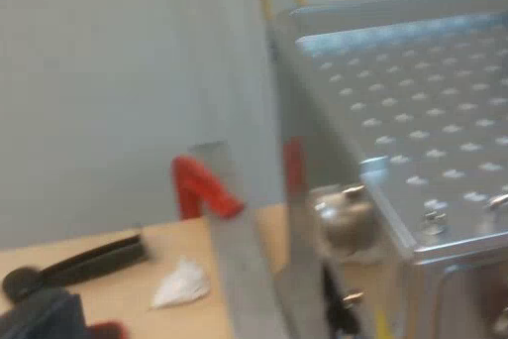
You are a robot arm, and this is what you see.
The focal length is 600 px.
real length of the crumpled white scrap? [millimeters] Use a full sentence.
The estimated length of the crumpled white scrap is 55 millimetres.
Let me know whether the crumpled white scrap exceeds 50 millimetres in width.
no
Estimate, in the real 3D scene, the distance from the wooden table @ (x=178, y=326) to the metal post @ (x=248, y=296). [millimeters] Use a full sentence.
Going straight from the wooden table to the metal post covers 87 millimetres.
How far is the crumpled white scrap @ (x=183, y=282) to the espresso machine @ (x=456, y=128)? [millimeters] Use a full sentence.
The espresso machine lies at a distance from the crumpled white scrap of about 403 millimetres.
